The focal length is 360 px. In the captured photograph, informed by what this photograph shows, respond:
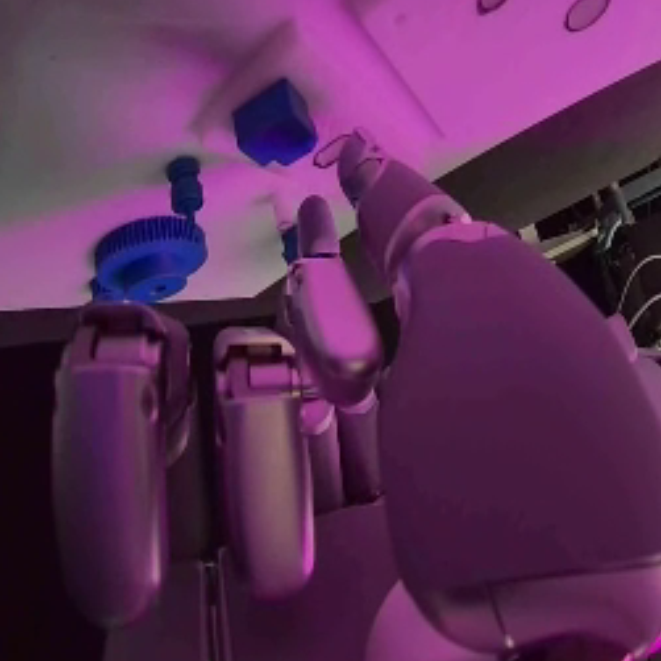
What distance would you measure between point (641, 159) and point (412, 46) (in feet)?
1.69

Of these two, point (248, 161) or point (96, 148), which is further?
point (248, 161)

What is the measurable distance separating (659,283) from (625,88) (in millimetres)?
1270

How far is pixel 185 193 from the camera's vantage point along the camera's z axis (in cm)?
13.2

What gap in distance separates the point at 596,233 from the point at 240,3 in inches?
63.25

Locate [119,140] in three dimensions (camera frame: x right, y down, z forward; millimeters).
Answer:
(-77, -51, 108)

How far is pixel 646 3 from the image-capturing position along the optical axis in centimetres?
8.6

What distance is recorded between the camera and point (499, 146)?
21.6cm

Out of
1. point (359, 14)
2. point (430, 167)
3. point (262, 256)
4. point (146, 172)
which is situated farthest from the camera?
point (262, 256)

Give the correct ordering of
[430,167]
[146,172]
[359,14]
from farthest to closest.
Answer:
[430,167], [146,172], [359,14]

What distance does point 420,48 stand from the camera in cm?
10.2

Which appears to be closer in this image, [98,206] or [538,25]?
[538,25]

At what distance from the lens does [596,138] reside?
0.25 meters

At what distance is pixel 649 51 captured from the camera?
0.12 m

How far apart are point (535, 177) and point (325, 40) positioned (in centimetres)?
29.9

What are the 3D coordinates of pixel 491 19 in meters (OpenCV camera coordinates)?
(0.052, -0.086, 0.093)

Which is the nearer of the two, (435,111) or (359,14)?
(359,14)

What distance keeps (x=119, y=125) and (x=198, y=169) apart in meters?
0.04

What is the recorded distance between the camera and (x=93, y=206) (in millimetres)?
133

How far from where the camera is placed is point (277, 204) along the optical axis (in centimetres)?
19.4

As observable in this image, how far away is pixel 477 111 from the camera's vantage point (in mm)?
152

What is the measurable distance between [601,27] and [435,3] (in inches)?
3.60

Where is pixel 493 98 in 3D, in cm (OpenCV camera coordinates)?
(7.7, -9.1, 14.3)
